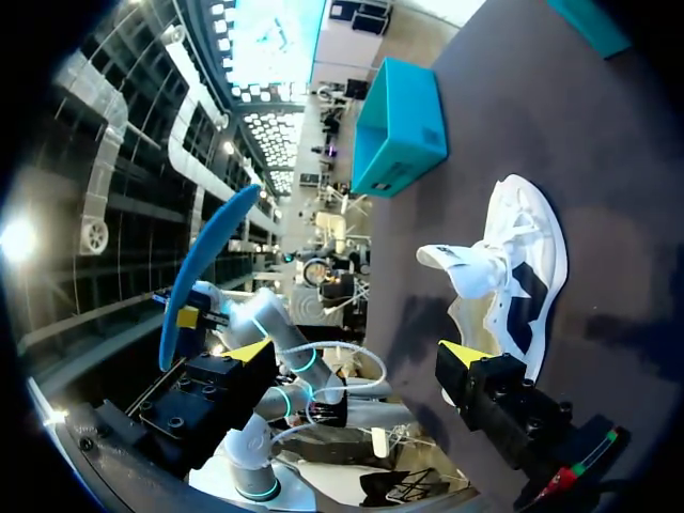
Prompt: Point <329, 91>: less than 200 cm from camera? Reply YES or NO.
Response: NO.

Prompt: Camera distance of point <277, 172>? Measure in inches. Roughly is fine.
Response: 272 in.

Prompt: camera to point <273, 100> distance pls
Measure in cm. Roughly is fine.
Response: 496 cm.

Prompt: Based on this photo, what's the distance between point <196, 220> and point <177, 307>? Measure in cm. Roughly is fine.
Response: 613 cm.

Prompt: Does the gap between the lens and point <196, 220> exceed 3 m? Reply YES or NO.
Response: YES.

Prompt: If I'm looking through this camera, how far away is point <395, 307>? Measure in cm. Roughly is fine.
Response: 69 cm.

